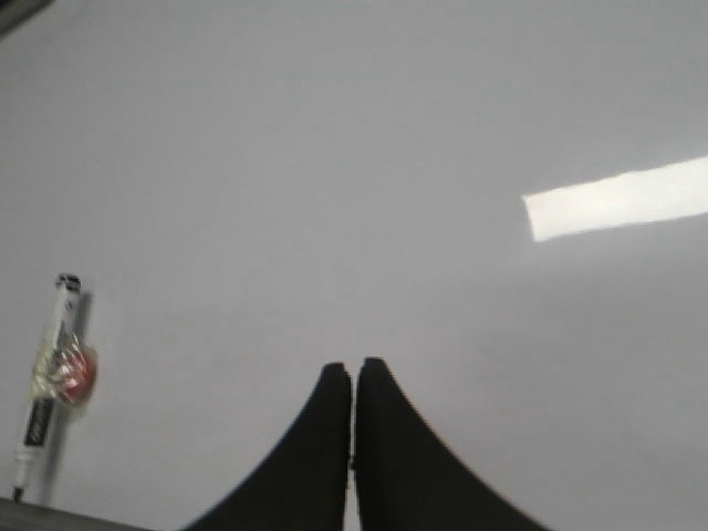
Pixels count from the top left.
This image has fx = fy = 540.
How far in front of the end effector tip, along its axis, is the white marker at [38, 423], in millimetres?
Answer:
190
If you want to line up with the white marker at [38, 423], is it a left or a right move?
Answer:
left
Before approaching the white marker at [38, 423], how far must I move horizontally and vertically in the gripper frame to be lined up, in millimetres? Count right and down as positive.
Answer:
-200, 150
